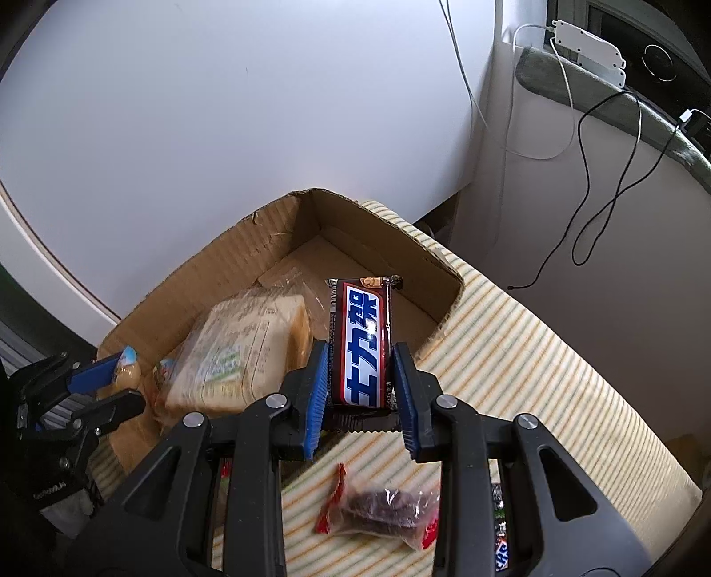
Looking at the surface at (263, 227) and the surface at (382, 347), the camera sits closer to the surface at (382, 347).
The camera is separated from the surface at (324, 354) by 10.5 cm.
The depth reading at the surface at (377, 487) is 14.0 cm.
